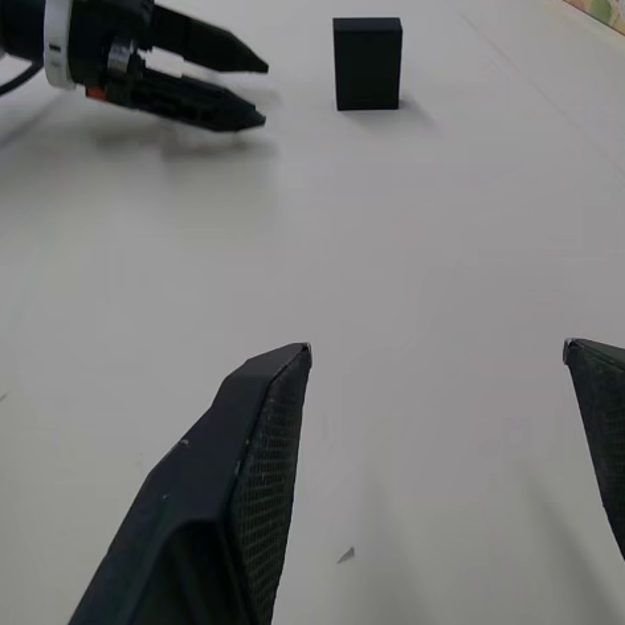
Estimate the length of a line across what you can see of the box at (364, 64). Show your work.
Actual size ≈ 4.6 cm
Opposite edges: (334, 64), (400, 64)
Size in the image = 400 - 334 = 66 px
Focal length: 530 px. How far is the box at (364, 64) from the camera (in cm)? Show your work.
Depth = focal length · actual size / size in the image = 530 · 4.6 / 66 = 36.9 cm
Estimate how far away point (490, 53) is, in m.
0.481
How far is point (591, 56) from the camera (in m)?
0.494
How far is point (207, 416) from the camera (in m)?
0.070
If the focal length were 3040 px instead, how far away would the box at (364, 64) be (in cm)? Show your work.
Depth = focal length · actual size / size in the image = 3040 · 4.6 / 66 = 211.9 cm
